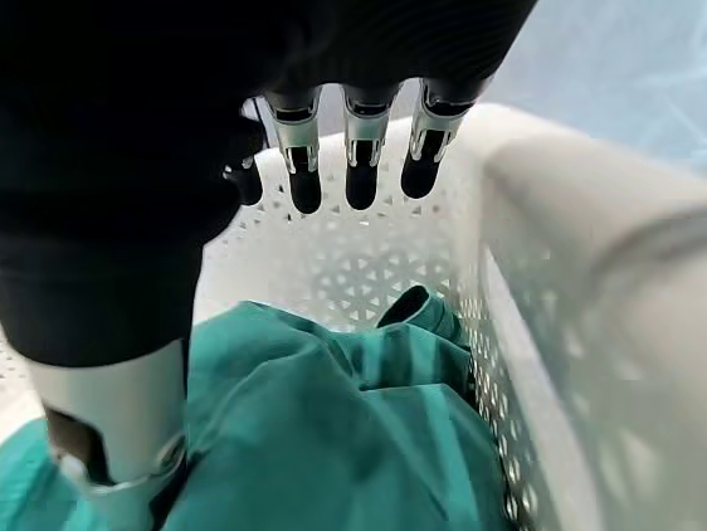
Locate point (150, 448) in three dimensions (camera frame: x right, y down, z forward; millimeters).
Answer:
(-33, 30, 60)

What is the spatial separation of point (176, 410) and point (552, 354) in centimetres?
7.7

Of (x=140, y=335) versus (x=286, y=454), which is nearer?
(x=140, y=335)

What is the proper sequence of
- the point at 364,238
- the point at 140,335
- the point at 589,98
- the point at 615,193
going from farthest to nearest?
the point at 589,98
the point at 364,238
the point at 615,193
the point at 140,335

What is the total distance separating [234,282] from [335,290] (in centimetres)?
6.5

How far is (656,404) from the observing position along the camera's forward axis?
65mm

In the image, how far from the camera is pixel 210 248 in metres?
0.240

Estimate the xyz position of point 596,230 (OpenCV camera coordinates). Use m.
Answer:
(0.044, -0.006, 0.076)

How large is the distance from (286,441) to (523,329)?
6.1 cm

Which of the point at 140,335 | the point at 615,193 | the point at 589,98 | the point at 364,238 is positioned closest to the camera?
the point at 140,335

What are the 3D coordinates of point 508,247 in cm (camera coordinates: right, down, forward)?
(4.0, -0.5, 10.7)

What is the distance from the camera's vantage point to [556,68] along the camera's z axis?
1.231 ft

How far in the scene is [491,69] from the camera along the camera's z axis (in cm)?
7.5

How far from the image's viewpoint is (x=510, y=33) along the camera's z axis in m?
0.066

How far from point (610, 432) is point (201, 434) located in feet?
0.265

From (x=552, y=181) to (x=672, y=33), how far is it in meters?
0.361

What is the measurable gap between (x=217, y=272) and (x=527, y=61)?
33.4cm

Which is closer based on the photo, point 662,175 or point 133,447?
point 133,447

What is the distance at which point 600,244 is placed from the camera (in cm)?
7.6

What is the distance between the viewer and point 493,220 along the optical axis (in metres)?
0.120

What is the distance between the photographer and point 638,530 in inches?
2.64

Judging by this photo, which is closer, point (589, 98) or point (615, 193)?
point (615, 193)

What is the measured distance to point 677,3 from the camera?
0.327 meters
